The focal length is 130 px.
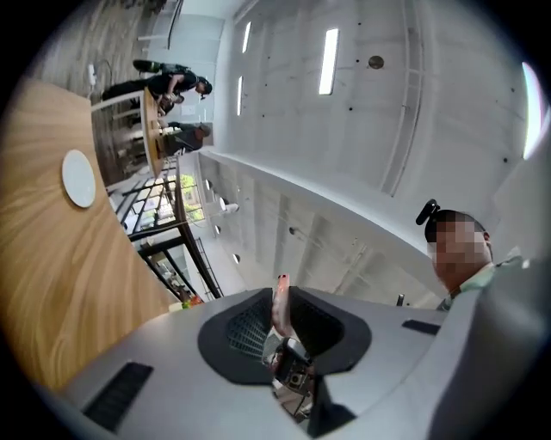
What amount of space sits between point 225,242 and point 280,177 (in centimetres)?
802.3

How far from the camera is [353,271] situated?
2575 mm

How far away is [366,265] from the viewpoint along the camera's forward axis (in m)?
2.30

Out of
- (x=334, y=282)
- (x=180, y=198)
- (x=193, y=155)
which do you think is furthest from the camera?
(x=193, y=155)

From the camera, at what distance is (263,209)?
5298 mm

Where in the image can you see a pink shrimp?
[280, 308]

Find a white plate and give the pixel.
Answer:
(80,179)

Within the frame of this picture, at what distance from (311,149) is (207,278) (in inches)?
125.61

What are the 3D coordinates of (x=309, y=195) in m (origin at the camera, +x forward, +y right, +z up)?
(1.344, 0.338, 0.298)

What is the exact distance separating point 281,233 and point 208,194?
543.2cm

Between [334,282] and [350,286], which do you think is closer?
[350,286]

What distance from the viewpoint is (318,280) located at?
12.296 ft

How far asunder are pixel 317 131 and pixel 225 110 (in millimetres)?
3736

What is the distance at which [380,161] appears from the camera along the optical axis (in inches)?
67.52

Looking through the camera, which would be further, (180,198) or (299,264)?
(299,264)

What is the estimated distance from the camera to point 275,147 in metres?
3.66

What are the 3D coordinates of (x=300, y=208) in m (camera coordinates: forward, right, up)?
(3.682, 0.665, 0.432)

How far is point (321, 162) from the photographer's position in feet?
8.78

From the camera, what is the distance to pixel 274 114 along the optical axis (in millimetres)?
3230

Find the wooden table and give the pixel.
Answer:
[47,275]
